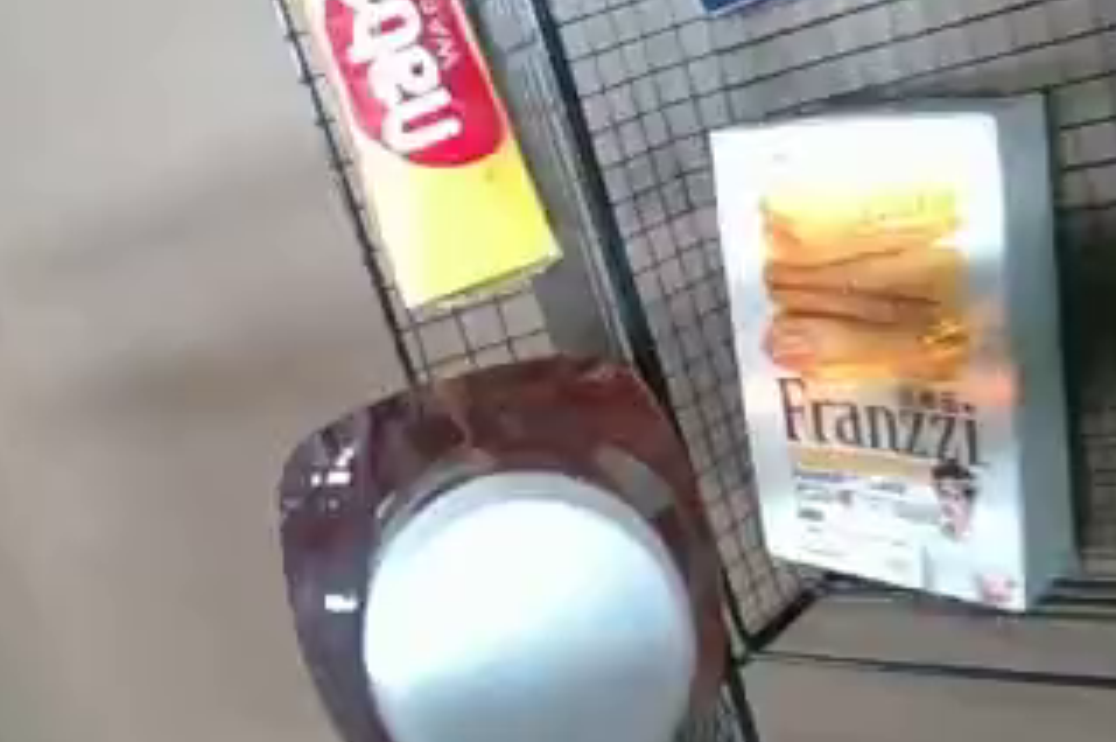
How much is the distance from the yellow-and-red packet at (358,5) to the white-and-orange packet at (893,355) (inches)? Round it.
9 inches
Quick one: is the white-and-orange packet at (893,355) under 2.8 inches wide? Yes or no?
no
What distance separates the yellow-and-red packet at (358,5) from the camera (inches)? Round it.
11 inches
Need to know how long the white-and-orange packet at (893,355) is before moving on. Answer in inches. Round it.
6 inches
